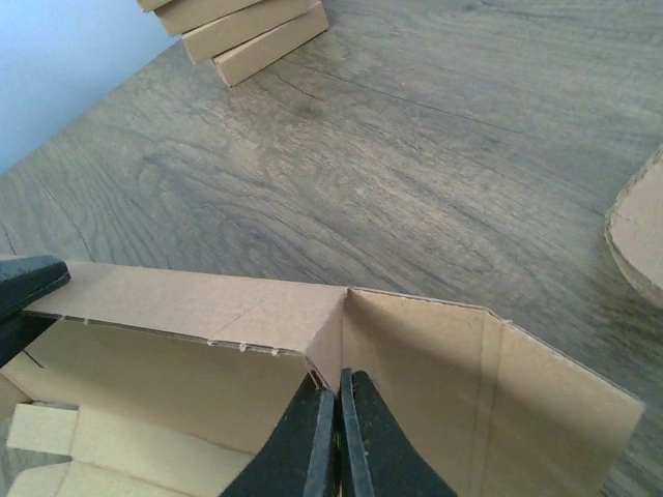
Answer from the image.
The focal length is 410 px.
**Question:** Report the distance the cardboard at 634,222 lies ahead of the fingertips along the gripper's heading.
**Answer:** 12.9 cm

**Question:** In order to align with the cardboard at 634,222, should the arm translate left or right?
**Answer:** right

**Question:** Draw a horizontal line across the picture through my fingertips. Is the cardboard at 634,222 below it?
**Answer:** no

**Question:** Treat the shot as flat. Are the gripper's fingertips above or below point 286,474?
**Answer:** above

